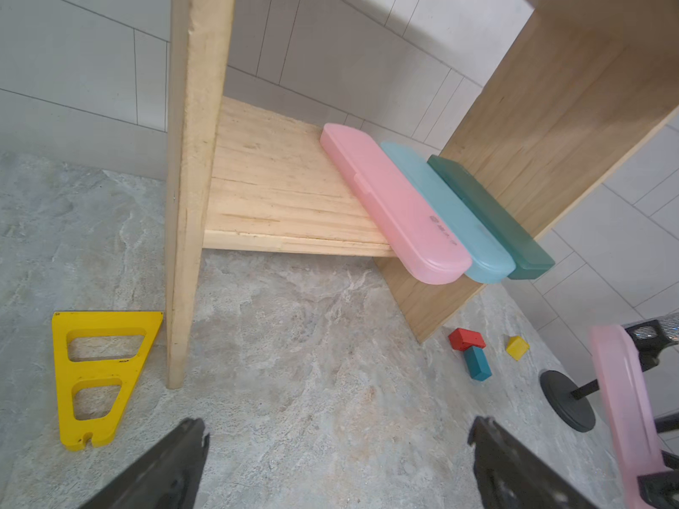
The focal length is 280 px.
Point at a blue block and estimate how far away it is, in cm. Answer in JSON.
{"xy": [474, 354], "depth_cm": 50.9}
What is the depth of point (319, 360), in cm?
39.5
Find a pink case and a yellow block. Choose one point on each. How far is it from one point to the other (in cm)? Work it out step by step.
Pink case: at (434, 257), depth ≈ 23.7 cm
Yellow block: at (81, 375), depth ≈ 26.5 cm
Offset across the image ≈ 33.6 cm
Depth offset = 26.5 − 23.7 = 2.8 cm
Straight-line distance = √(offset across the image² + depth offset²) = √(33.6² + 2.8²) = 33.7 cm
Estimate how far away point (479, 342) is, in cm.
53.4
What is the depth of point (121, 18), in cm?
35.8
